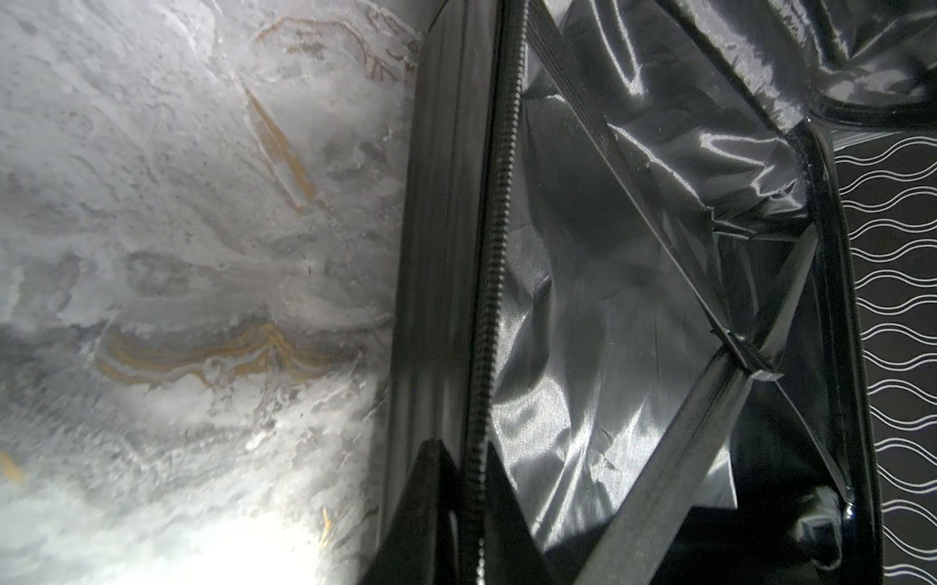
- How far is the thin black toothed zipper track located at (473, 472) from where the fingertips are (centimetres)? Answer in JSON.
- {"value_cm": 2.6}
